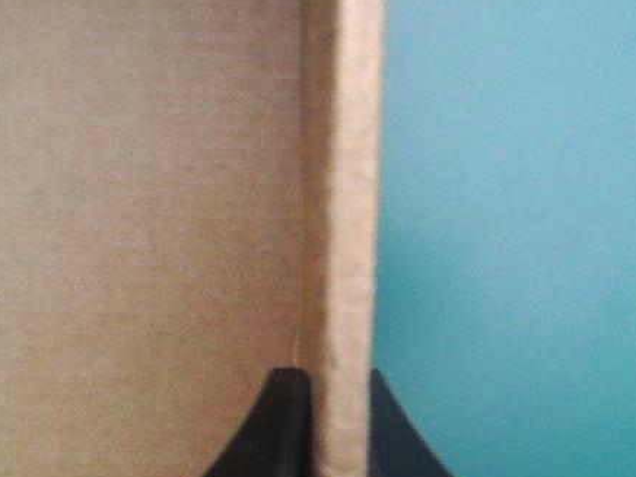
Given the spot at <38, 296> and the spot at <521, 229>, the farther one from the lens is the spot at <521, 229>.
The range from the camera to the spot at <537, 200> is 19.9 cm.
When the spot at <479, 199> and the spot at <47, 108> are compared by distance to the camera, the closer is the spot at <47, 108>.
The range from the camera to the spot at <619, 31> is 19.6 cm.
